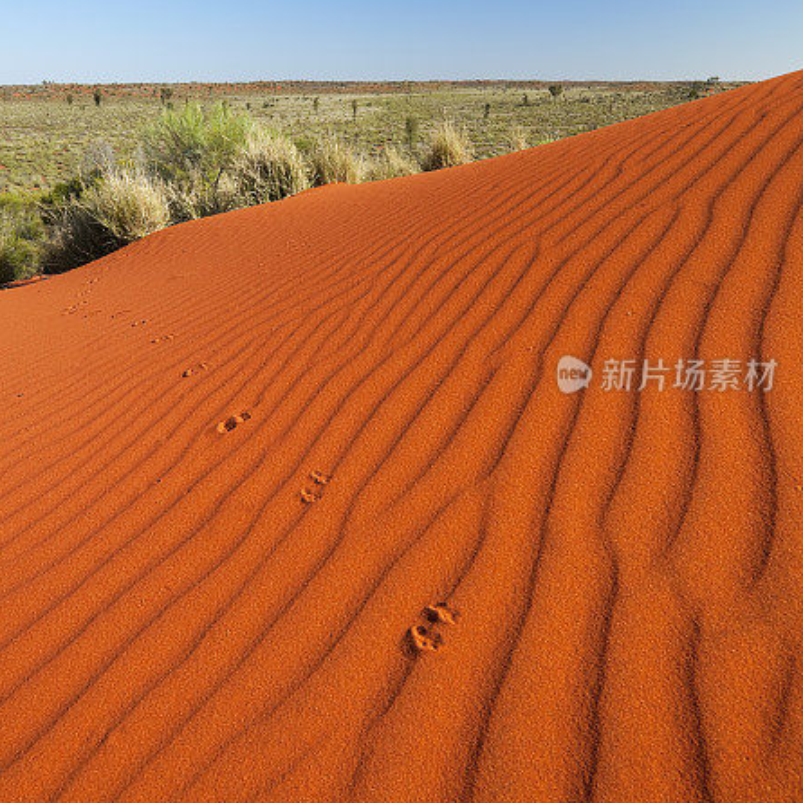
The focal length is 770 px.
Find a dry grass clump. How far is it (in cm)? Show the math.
Location: (107, 219)
Endpoints: (44, 258), (161, 184)
Size in the image = √((161 - 44)² + (258 - 184)²) = 138 px
Real size ≈ 63.8 cm
Distance from the camera = focal length × real size / size in the image = 770 × 63.8 / 138 = 356.0 cm
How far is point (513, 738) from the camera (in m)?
0.66
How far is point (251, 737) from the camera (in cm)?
71.0
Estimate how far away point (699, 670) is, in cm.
67.4
